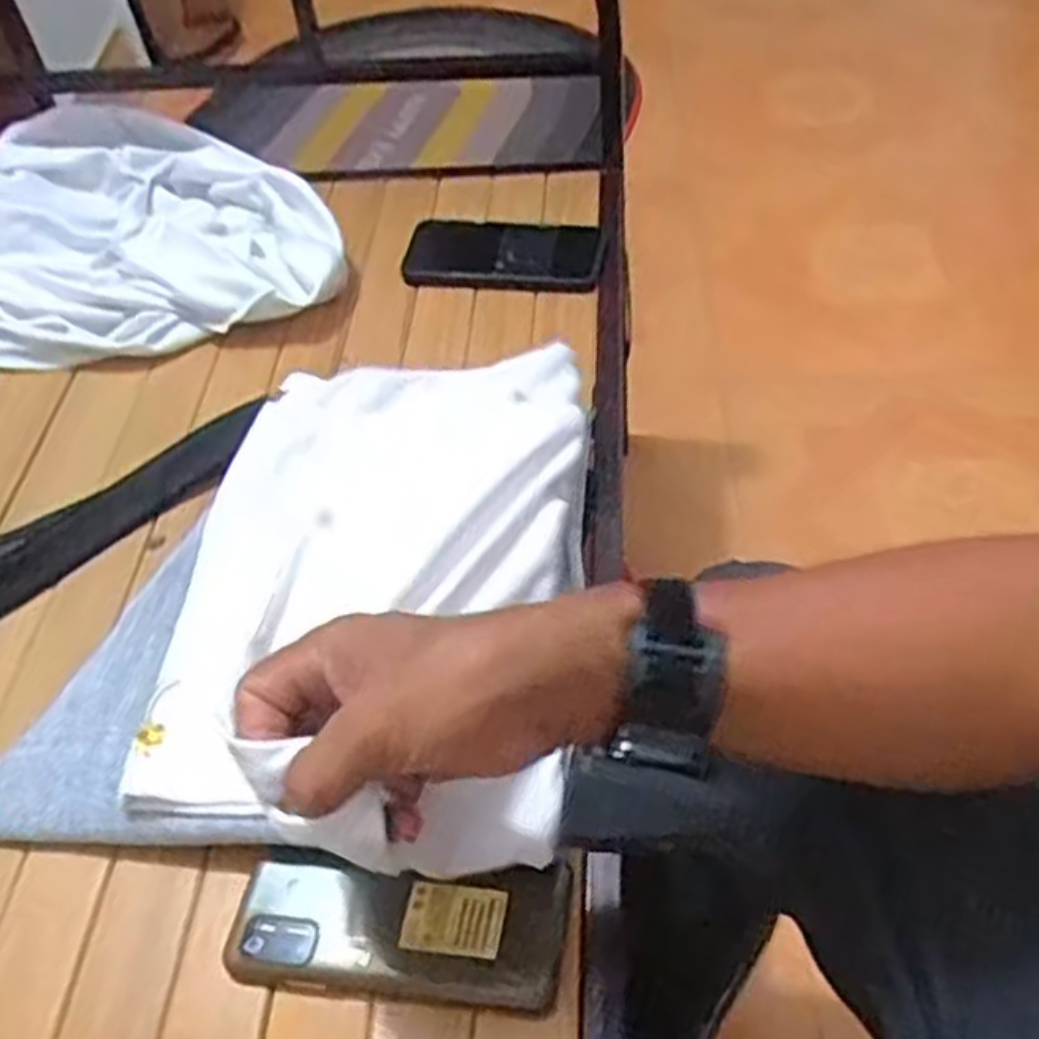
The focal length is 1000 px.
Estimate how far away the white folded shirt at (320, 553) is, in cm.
57.1
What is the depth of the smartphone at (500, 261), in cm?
82.9
